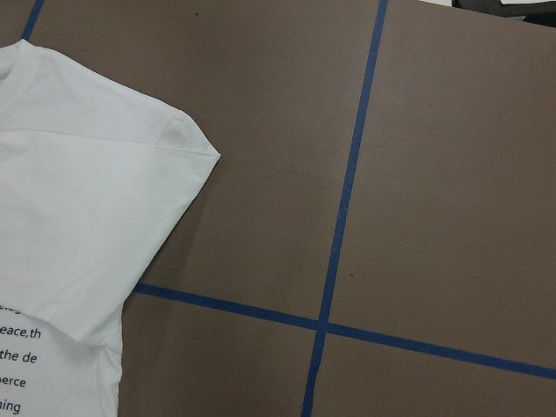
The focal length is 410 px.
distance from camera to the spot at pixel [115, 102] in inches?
17.9 inches
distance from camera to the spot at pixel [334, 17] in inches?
19.2 inches
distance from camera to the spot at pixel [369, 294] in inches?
16.4 inches
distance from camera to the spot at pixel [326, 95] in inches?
18.3 inches
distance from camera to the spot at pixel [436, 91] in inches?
18.5 inches
